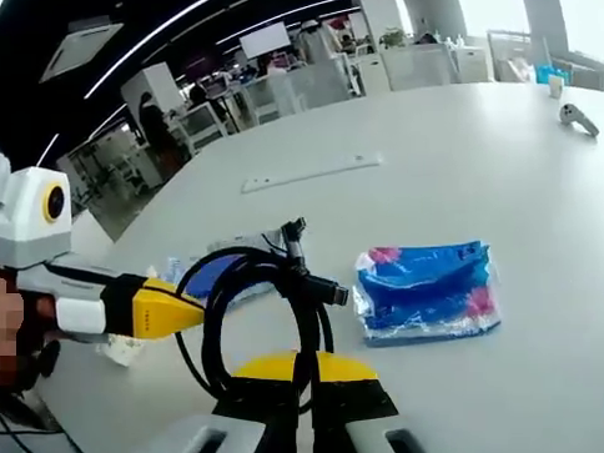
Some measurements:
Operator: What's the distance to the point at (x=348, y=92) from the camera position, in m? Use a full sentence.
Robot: The point at (x=348, y=92) sits 1.525 m from the camera.
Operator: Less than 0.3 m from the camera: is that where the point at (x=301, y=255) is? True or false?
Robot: true
